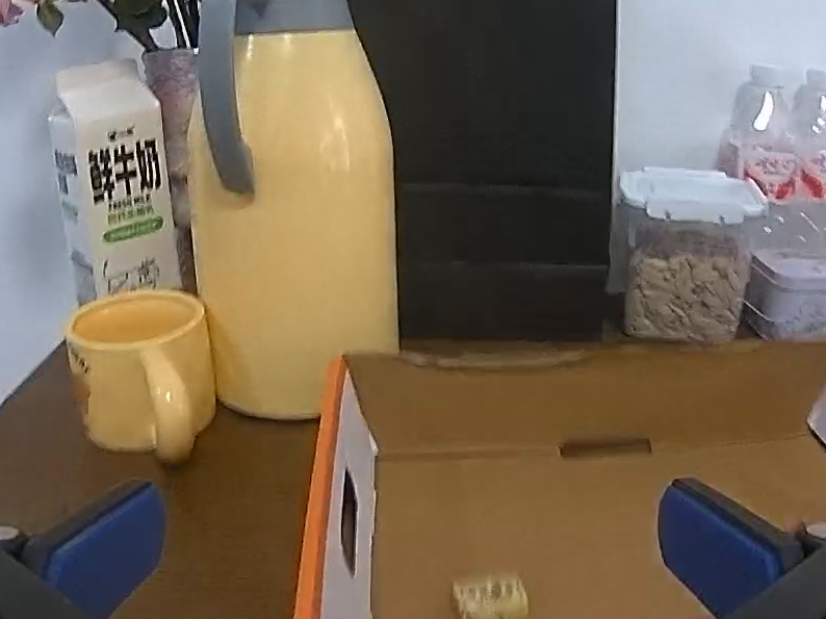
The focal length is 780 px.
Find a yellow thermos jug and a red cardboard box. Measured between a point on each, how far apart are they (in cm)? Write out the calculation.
Yellow thermos jug: at (288, 136), depth ≈ 45.6 cm
Red cardboard box: at (536, 465), depth ≈ 45.8 cm
Offset across the image ≈ 24.7 cm
Depth offset = 45.8 − 45.6 = 0.2 cm
Distance = √(offset across the image² + depth offset²) = √(24.7² + 0.2²) = 24.7 cm
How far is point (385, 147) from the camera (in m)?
0.508
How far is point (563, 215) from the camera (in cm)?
60.7
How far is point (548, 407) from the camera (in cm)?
46.7
